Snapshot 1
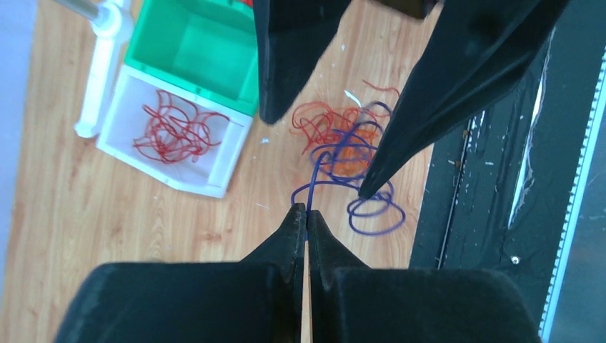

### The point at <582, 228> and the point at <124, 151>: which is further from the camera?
point at <124, 151>

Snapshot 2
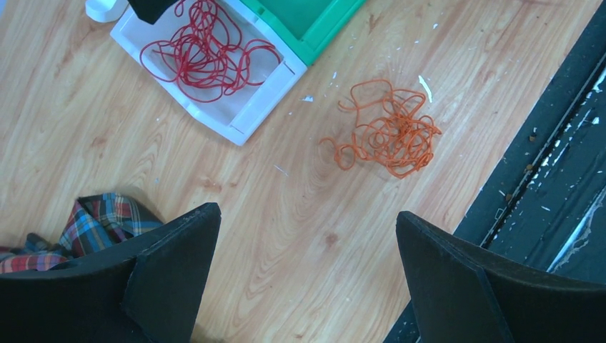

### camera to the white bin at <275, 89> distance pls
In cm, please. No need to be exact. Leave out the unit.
35

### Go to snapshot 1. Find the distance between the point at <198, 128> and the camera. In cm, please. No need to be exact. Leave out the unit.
46

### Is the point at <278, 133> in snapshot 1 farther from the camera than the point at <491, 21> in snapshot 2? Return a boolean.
true

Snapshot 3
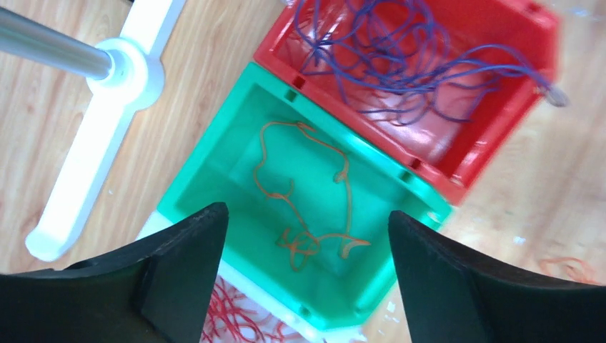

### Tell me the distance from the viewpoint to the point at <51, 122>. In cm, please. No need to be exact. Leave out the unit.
30

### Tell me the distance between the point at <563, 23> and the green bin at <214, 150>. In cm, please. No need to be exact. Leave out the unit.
29

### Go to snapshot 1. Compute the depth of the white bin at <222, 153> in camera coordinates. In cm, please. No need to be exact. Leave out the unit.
41

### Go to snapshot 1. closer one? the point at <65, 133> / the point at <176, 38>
point at <176, 38>

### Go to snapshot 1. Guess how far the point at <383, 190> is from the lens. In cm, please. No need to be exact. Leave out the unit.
40

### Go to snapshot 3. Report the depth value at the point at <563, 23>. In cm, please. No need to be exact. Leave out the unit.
25

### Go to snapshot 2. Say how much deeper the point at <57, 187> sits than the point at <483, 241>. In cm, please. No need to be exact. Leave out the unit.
9

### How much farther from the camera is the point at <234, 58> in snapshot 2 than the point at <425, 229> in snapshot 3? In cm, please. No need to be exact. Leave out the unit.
27

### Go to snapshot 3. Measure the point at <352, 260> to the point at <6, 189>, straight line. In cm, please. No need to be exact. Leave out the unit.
35

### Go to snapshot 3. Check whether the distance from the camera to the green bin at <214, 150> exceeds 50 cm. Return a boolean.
false

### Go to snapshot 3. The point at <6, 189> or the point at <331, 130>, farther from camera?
point at <6, 189>

